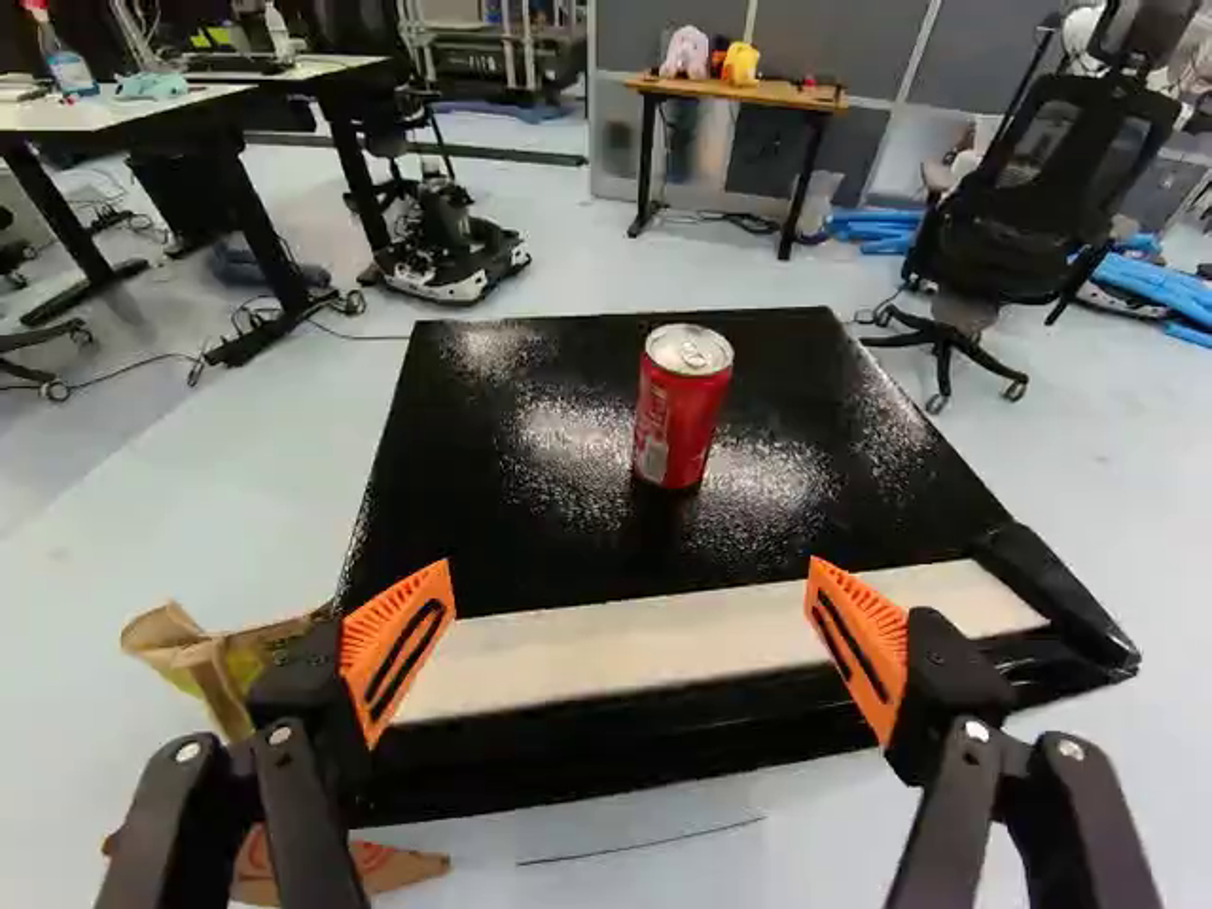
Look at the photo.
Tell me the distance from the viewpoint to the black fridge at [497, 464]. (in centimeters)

34.2 centimeters

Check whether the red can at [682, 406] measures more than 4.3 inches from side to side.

no

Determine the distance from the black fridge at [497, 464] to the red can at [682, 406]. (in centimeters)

15.1 centimeters

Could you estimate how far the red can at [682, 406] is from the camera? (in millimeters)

278 millimeters

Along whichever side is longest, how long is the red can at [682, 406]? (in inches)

4.5 inches

